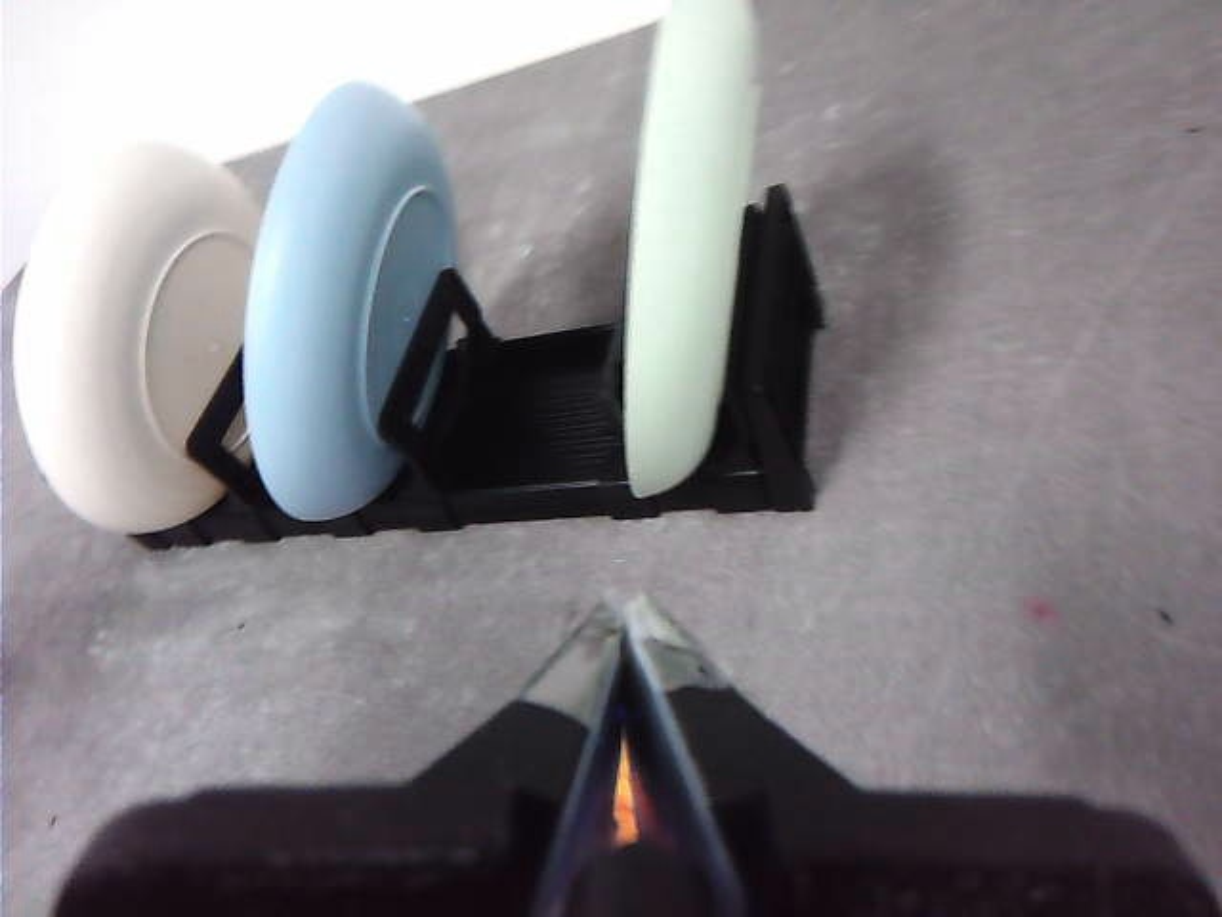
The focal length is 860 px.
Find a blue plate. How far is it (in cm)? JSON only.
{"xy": [354, 247], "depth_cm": 32.3}
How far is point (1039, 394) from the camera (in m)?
0.351
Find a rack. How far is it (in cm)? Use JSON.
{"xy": [520, 440], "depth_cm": 44.7}
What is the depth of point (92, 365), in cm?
36.7
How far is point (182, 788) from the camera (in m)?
0.397
